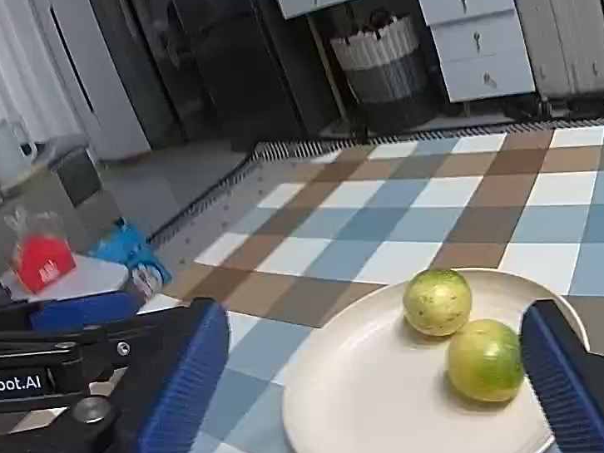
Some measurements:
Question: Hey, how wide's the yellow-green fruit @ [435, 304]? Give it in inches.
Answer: around 1.8 in

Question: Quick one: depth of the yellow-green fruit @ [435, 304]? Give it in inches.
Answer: around 13.3 in

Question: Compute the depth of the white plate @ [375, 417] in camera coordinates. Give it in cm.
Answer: around 31.0 cm

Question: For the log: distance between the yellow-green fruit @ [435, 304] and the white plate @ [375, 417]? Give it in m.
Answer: around 0.087 m

